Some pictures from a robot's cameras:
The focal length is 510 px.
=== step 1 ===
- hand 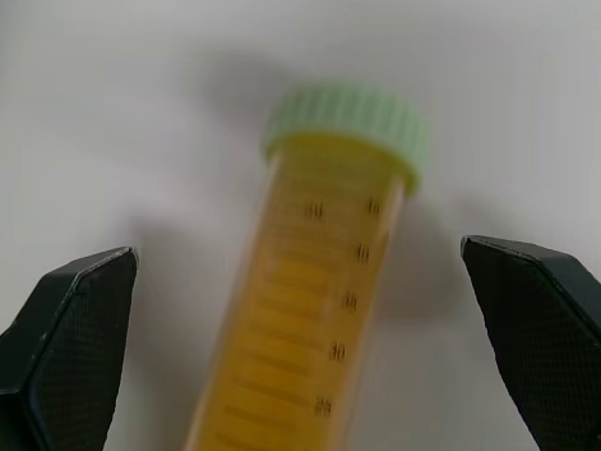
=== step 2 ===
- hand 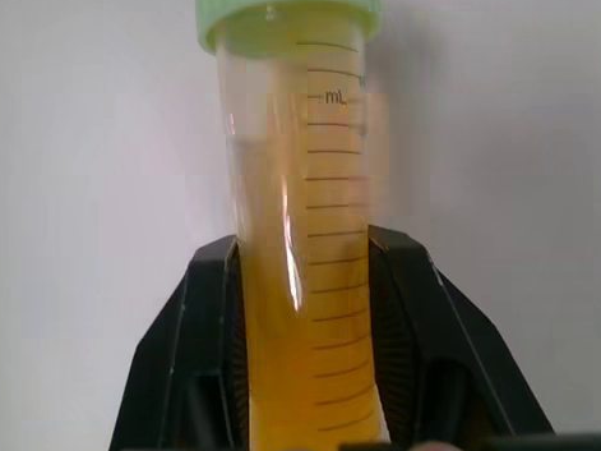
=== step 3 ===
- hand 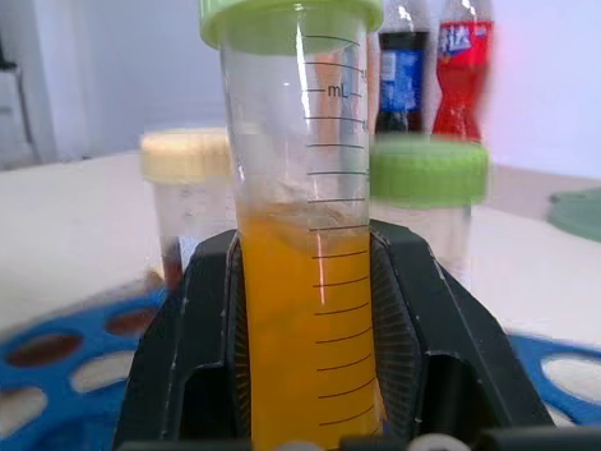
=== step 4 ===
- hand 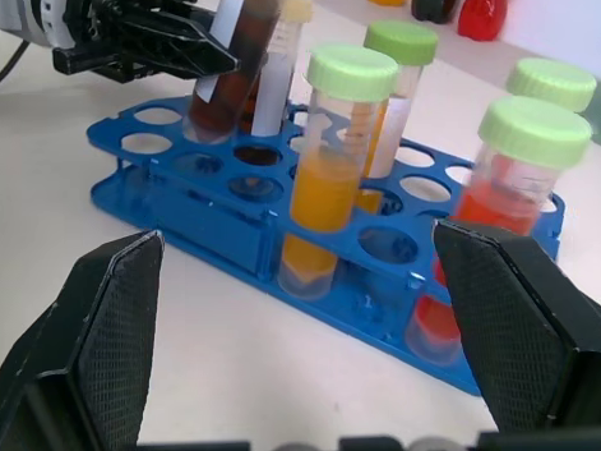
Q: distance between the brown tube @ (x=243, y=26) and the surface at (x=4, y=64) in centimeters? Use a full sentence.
The vector from the brown tube @ (x=243, y=26) to the surface at (x=4, y=64) has a length of 28.1 cm.
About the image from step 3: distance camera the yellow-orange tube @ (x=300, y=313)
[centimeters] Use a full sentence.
The depth at the yellow-orange tube @ (x=300, y=313) is 8.7 cm.
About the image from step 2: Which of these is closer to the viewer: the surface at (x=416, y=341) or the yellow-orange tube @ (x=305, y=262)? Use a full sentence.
Comparing the surface at (x=416, y=341) and the yellow-orange tube @ (x=305, y=262), the smaller distance from the camera belongs to the surface at (x=416, y=341).
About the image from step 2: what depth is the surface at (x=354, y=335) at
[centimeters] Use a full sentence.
From where the picture was taken, the surface at (x=354, y=335) is about 9.1 cm away.
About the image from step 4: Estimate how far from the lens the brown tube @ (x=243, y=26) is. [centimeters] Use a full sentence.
Seen from the camera, the brown tube @ (x=243, y=26) lies at a depth of 23.8 cm.
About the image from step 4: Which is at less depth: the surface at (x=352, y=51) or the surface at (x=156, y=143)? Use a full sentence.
Between the surface at (x=352, y=51) and the surface at (x=156, y=143), the one that comes first in depth is the surface at (x=352, y=51).
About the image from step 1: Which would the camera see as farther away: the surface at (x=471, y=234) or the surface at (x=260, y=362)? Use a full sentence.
Seen from the camera, of the surface at (x=471, y=234) and the surface at (x=260, y=362) the further one is the surface at (x=471, y=234).
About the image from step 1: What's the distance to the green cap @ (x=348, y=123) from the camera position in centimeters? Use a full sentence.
The camera sees the green cap @ (x=348, y=123) at a depth of 9.8 cm.
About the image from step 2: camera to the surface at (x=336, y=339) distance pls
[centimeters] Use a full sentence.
The surface at (x=336, y=339) is at a depth of 9.0 cm.
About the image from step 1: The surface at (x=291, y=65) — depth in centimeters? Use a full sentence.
The camera is separated from the surface at (x=291, y=65) by 13.1 cm.
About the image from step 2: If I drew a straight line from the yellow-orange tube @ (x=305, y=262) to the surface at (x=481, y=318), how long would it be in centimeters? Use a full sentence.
The surface at (x=481, y=318) lies at a distance from the yellow-orange tube @ (x=305, y=262) of about 3.0 cm.
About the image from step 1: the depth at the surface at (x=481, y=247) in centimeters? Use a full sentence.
The surface at (x=481, y=247) appears at a camera distance of 9.7 cm.
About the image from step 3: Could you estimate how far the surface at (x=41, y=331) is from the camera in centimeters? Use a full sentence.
The distance between the lens and the surface at (x=41, y=331) is 18.3 cm.
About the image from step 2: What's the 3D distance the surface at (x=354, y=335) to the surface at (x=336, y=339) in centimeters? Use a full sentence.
The surface at (x=354, y=335) and the surface at (x=336, y=339) are 0.4 cm apart.
